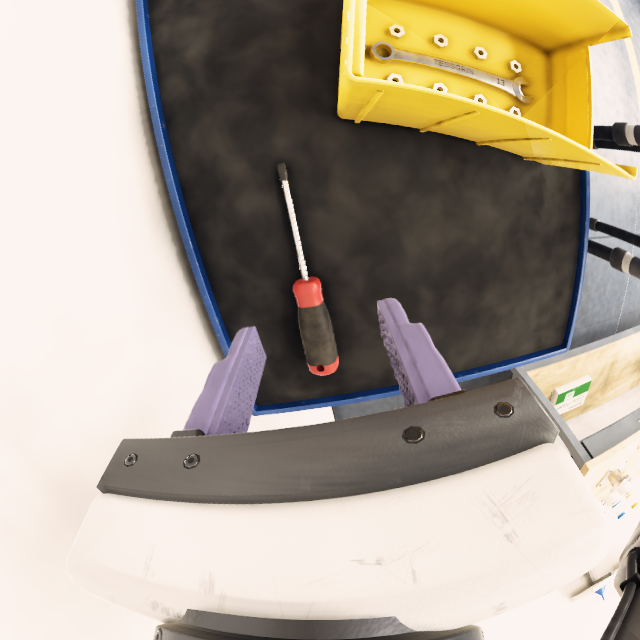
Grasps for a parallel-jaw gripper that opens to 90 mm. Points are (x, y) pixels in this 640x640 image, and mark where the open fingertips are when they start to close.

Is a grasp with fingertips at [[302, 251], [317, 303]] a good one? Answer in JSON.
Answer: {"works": false, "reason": "too_narrow"}

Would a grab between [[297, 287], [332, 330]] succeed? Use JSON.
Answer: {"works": false, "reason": "too_narrow"}

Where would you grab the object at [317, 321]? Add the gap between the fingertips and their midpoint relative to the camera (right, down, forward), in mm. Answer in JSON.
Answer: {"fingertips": [[281, 275], [329, 267]], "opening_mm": 46, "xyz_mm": [-14, -47, 284]}

